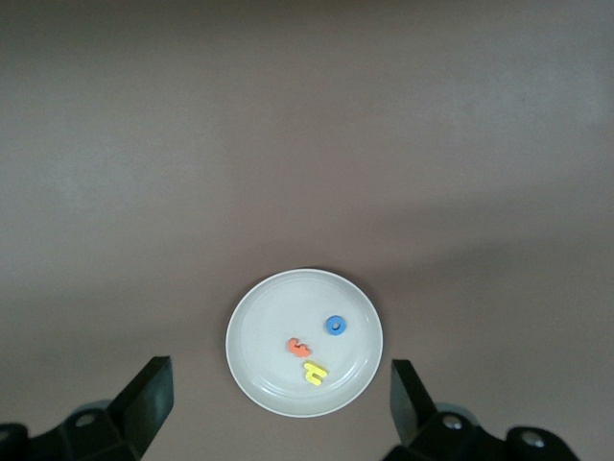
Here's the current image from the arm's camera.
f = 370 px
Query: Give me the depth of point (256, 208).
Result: Approximately 0.464 m.
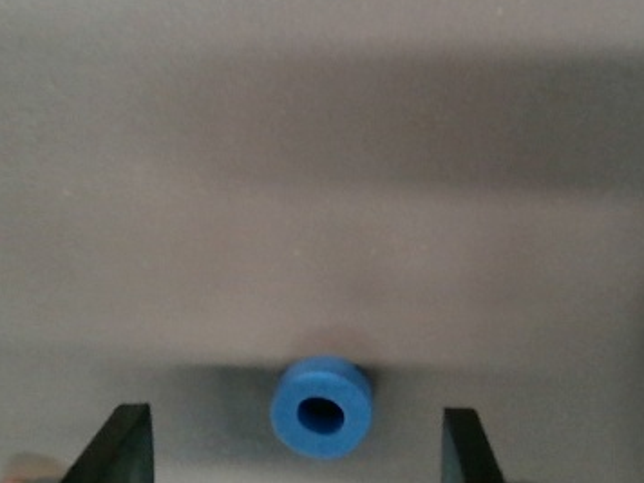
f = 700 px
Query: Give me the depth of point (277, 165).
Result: Approximately 0.158 m.
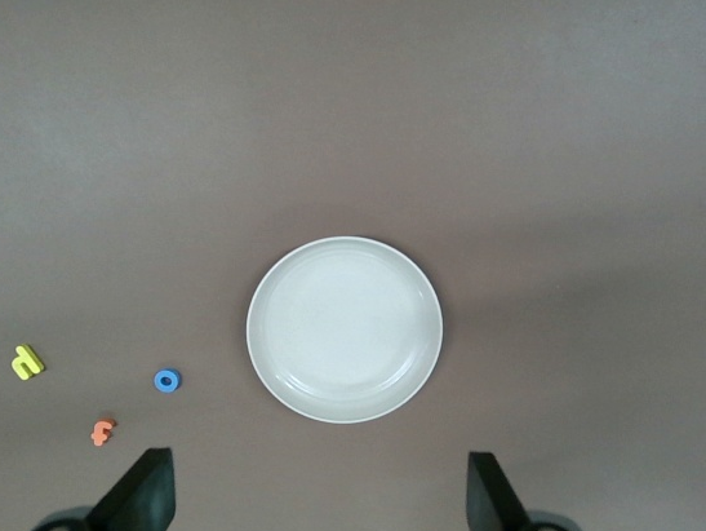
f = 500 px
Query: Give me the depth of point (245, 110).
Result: Approximately 0.481 m.
